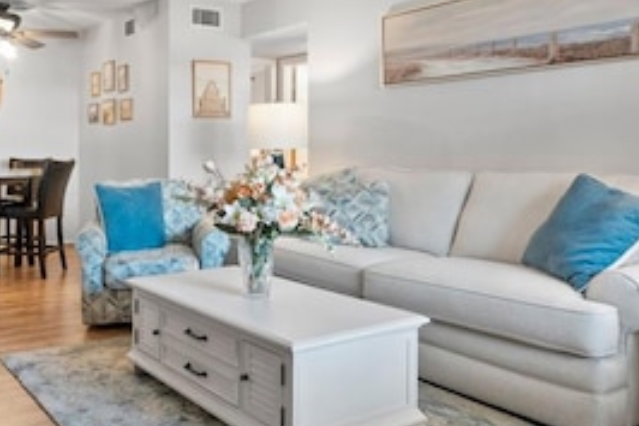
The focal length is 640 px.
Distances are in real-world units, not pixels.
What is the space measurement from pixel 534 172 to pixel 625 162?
1.35 feet

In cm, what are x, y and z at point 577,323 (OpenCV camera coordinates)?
(88, 39, 259)

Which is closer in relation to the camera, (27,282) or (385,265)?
(385,265)

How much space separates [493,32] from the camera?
4010 mm

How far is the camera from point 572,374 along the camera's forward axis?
2642mm

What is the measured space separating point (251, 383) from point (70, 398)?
0.87m

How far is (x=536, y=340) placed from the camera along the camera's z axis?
2707mm

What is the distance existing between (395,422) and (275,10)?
13.1 ft

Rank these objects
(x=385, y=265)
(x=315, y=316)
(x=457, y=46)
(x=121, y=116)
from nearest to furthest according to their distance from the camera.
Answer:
(x=315, y=316) < (x=385, y=265) < (x=457, y=46) < (x=121, y=116)

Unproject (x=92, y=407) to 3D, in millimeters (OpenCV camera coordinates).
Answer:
(-937, 799, 2533)

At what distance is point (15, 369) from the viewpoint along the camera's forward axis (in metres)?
2.88

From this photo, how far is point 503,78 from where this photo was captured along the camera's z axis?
4030mm

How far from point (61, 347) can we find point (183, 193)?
4.23 ft

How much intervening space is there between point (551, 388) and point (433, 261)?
0.85 metres

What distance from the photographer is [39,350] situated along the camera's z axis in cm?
319

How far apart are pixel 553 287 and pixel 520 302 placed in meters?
0.17

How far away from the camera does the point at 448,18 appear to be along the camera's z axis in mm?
4220

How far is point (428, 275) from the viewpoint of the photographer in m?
3.08

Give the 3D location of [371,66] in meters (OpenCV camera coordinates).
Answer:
(0.32, -1.06, 4.76)

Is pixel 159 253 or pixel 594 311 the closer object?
pixel 594 311

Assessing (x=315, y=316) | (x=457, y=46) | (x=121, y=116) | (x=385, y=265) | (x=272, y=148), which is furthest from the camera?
(x=121, y=116)

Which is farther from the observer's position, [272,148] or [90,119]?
[90,119]

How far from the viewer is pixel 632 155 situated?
11.7 ft
